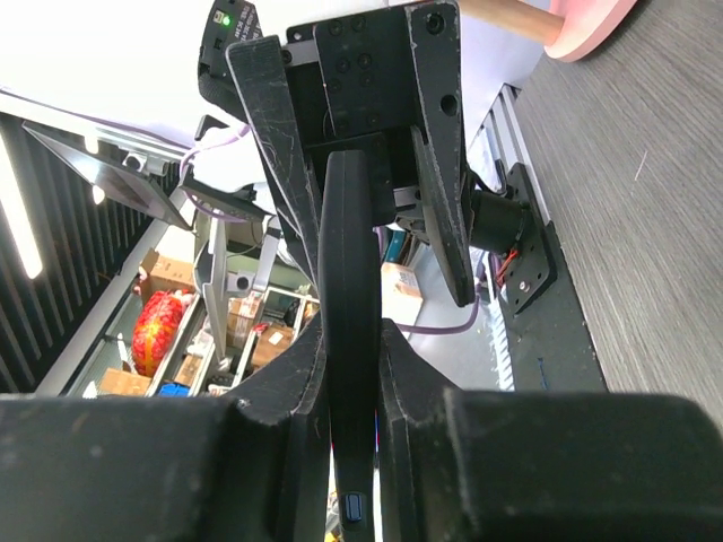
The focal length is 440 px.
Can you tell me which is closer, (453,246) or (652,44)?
(453,246)

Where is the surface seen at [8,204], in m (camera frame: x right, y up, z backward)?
(-2.003, 0.370, -2.471)

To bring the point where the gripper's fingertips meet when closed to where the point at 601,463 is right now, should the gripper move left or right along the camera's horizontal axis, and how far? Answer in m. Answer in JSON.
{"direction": "right", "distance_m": 0.020}

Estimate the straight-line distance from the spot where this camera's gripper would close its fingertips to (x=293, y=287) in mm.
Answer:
4156

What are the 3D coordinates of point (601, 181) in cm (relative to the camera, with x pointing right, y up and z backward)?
(20.7, 7.7, -38.0)

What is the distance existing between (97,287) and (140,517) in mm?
4219

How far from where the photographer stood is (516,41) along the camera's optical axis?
63.8cm

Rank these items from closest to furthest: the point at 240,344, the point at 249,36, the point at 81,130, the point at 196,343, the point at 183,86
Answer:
the point at 249,36 → the point at 183,86 → the point at 81,130 → the point at 196,343 → the point at 240,344

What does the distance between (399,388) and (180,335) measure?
356.6cm

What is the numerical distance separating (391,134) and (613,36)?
1.169 ft

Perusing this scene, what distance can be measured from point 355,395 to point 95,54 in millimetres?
792

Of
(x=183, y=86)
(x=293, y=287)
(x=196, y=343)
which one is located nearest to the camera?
(x=183, y=86)

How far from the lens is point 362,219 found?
102 mm

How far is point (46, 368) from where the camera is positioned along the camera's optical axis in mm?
3285

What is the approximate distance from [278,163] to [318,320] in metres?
0.079

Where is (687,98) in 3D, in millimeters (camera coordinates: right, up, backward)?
(230, 122, -310)

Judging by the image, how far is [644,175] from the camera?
33.1 cm

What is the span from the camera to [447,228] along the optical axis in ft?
0.555

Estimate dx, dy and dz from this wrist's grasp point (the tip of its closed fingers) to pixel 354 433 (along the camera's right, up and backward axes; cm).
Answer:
(0.1, -2.1, 4.3)

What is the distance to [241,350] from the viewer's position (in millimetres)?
3656

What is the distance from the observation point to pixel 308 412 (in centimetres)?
6.9

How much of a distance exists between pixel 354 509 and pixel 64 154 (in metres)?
0.866

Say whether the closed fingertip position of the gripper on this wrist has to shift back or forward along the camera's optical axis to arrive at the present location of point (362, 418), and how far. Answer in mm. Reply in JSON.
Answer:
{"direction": "back", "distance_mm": 45}

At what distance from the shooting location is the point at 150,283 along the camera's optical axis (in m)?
3.607

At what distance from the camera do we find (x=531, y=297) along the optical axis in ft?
1.394

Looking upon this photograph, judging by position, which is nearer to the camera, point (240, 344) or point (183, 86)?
point (183, 86)
